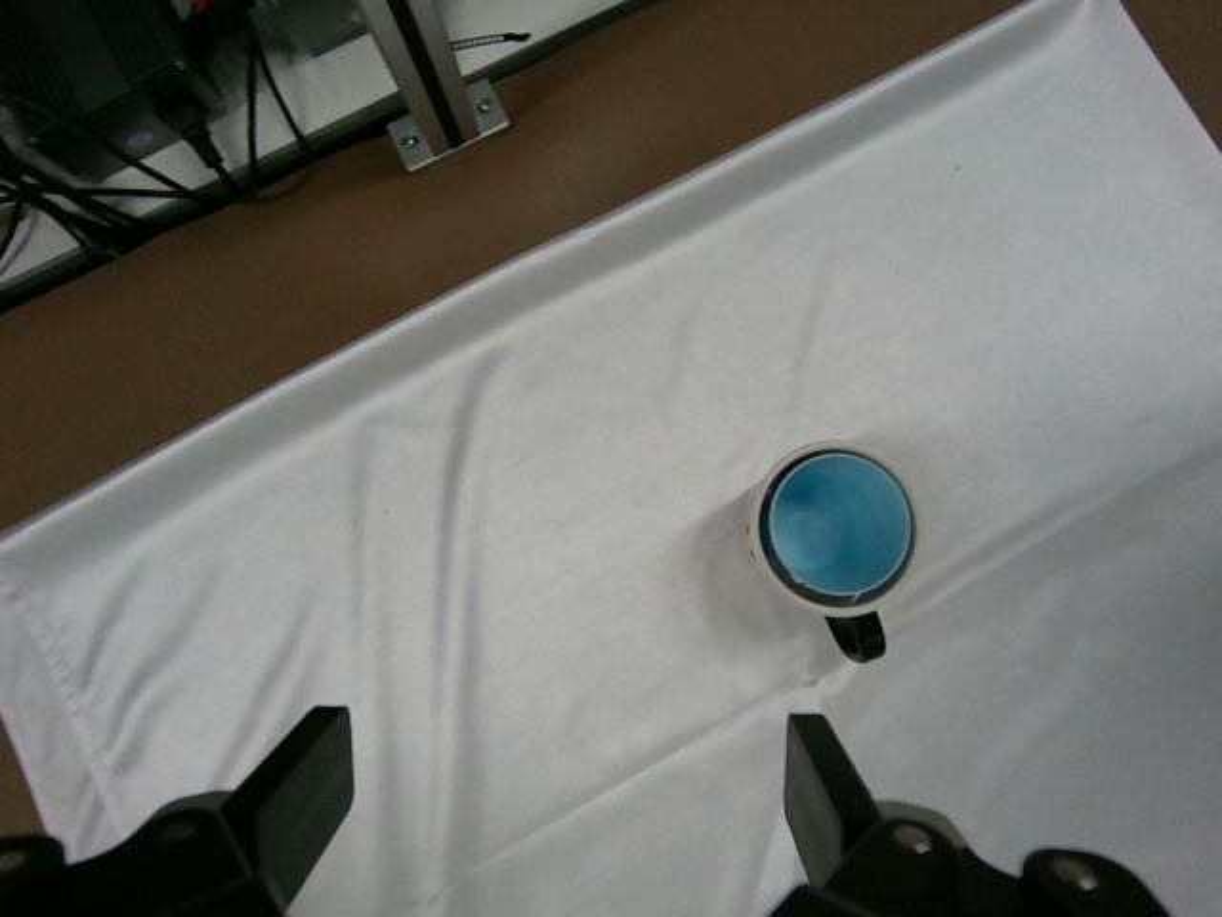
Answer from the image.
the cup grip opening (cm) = 9.1
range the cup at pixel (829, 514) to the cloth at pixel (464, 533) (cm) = 23.5
